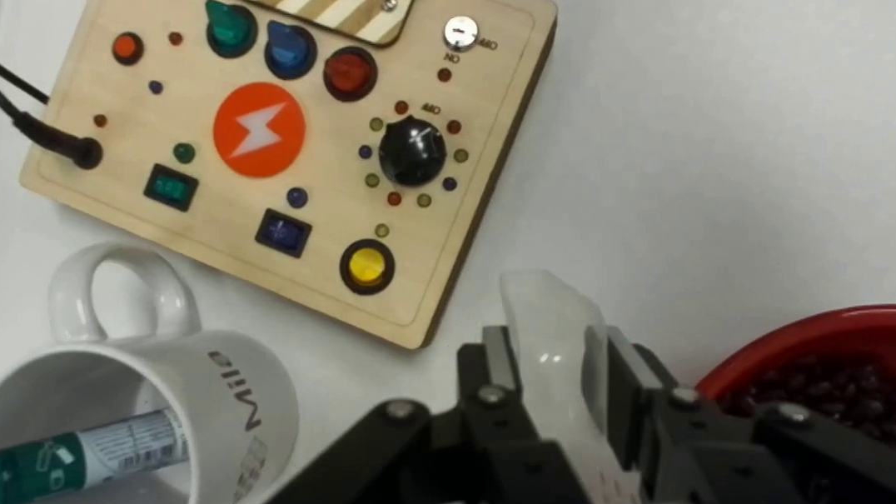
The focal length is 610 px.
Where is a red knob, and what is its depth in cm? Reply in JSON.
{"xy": [350, 72], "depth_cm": 24.5}
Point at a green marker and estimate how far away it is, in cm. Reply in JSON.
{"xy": [27, 475], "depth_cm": 19.0}
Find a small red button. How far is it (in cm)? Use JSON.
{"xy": [128, 48], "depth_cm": 26.1}
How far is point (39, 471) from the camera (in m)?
0.19
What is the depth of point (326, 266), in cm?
24.9
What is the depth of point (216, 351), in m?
0.24
